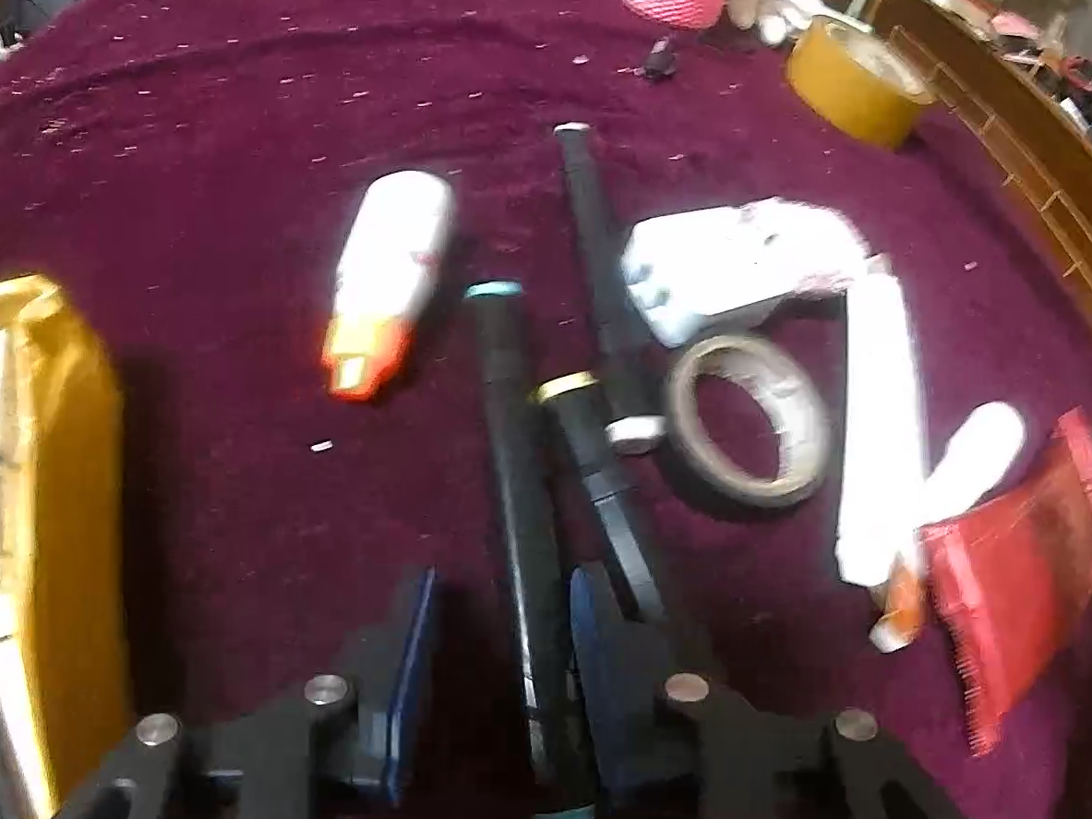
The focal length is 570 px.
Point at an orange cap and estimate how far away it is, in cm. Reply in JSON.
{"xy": [369, 350], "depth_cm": 13.5}
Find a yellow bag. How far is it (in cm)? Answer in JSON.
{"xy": [64, 475], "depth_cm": 9.1}
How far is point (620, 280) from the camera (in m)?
0.164
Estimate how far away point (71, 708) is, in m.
0.071
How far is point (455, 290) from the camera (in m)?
0.167
